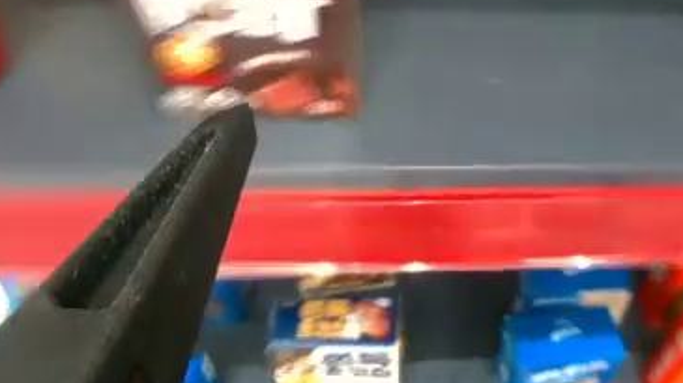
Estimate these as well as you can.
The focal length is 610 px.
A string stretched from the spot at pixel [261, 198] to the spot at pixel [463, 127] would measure 4.0 inches.
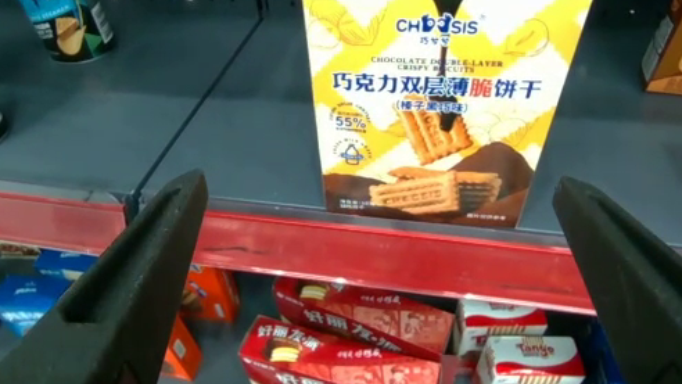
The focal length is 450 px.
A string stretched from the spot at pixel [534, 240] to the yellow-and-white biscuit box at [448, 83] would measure 4.4 inches.
